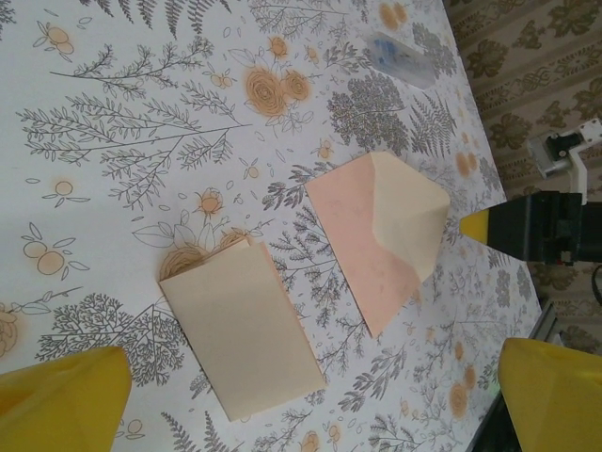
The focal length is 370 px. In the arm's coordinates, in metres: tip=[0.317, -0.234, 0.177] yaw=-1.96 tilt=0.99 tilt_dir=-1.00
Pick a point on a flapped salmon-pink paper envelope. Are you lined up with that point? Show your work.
Flapped salmon-pink paper envelope: at (381, 212)
Where the gripper would land if it went straight down: (127, 351)
Offset right in the picture ≈ 0.241 m
Offset up in the picture ≈ 0.137 m
Picture right, in the arm's axes = (cos(yaw), sin(yaw)) = (cos(-1.96), sin(-1.96)) = (-0.379, -0.925)
Picture up, in the arm's axes = (-sin(yaw), cos(yaw)) = (0.925, -0.379)
Move = offset right * picture right + offset up * picture up = 0.241 * (-0.379, -0.925) + 0.137 * (0.925, -0.379) = (0.035, -0.275) m
Goal = tip + move = (0.317, -0.234) + (0.035, -0.275) = (0.352, -0.509) m
Distance to move = sqrt(0.035^2 + (-0.275)^2) = 0.277 m
Lined up (within 0.02 m)? 0.277 >= 0.02, so no
